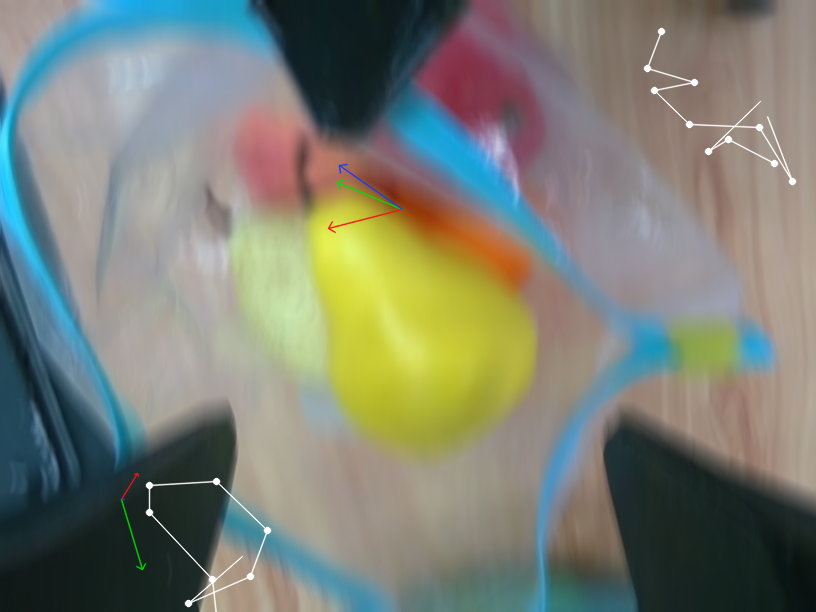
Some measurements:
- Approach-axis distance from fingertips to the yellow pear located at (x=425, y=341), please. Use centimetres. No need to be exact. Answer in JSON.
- {"estimate_cm": 3}
